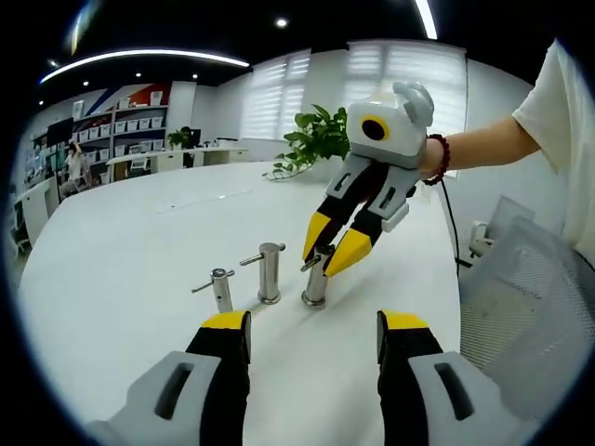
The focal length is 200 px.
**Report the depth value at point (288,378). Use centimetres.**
Point (288,378) sits about 12.2 cm away.

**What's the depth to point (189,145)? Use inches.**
Point (189,145) sits about 108.0 in away.

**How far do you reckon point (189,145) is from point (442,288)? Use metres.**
My estimate is 3.736 m.

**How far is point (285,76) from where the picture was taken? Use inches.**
The camera is 111.8 in from point (285,76).

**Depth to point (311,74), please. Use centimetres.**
Approximately 253.2 cm.

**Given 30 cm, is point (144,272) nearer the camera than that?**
yes

